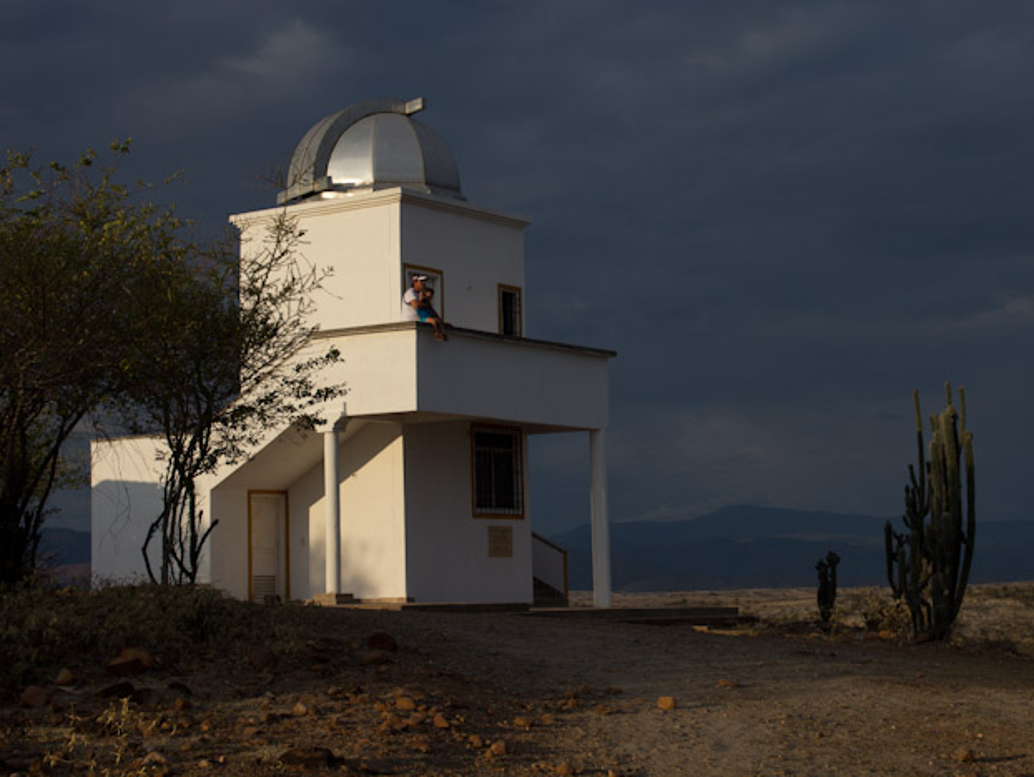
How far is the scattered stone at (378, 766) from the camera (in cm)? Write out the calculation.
Edges: (359, 768), (396, 772)
True span ~ 24.0 cm
Span in the image = sqrt((396 - 359)**2 + (772 - 768)**2) = 37 px
Focal length ~ 1500 px
Depth = focal length * true span / span in the image = 1500 * 24.0 / 37 = 973.0 cm
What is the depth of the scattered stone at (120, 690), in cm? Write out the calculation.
Edges: (99, 693), (136, 690)
True span ~ 28.4 cm
Span in the image = sqrt((136 - 99)**2 + (693 - 690)**2) = 37 px
Depth = focal length * true span / span in the image = 1500 * 28.4 / 37 = 1151.4 cm
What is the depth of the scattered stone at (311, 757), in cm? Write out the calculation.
Edges: (277, 759), (338, 759)
True span ~ 38.9 cm
Span in the image = 338 - 277 = 61 px
Depth = focal length * true span / span in the image = 1500 * 38.9 / 61 = 956.6 cm
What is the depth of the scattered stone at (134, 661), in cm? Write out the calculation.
Edges: (108, 662), (155, 662)
True span ~ 36.7 cm
Span in the image = 155 - 108 = 47 px
Depth = focal length * true span / span in the image = 1500 * 36.7 / 47 = 1171.3 cm
